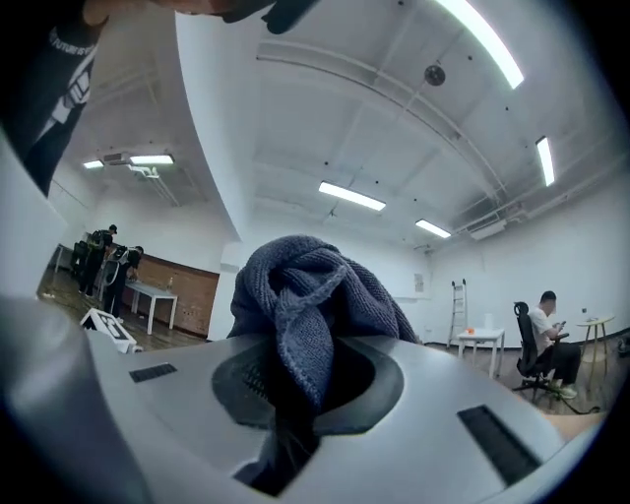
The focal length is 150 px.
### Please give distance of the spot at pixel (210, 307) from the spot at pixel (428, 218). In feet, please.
18.5 ft

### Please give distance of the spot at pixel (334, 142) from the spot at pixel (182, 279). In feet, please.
13.3 ft

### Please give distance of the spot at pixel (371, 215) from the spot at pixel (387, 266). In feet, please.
5.0 ft

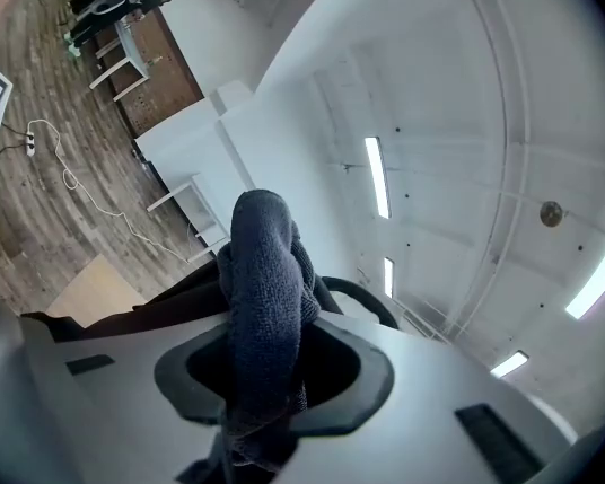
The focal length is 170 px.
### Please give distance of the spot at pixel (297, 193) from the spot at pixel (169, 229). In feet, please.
7.9 ft

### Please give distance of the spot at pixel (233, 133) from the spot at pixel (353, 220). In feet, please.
10.7 ft

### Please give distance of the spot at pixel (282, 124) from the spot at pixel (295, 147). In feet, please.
1.6 ft

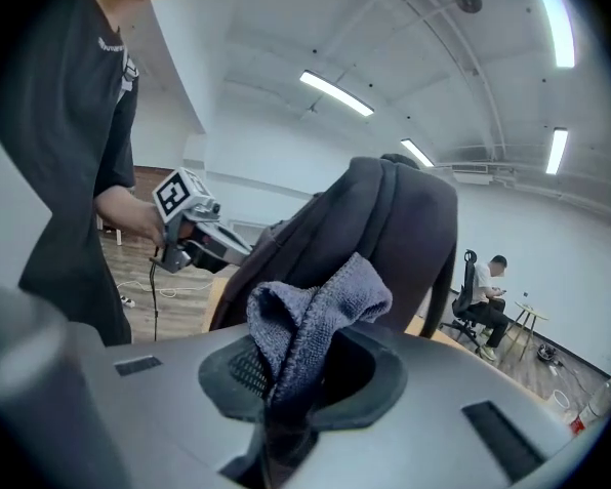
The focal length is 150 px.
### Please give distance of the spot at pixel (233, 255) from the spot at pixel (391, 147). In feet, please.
15.3 ft

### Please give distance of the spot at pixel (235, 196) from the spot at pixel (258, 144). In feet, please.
3.9 ft

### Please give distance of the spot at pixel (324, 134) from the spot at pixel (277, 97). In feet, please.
4.4 ft

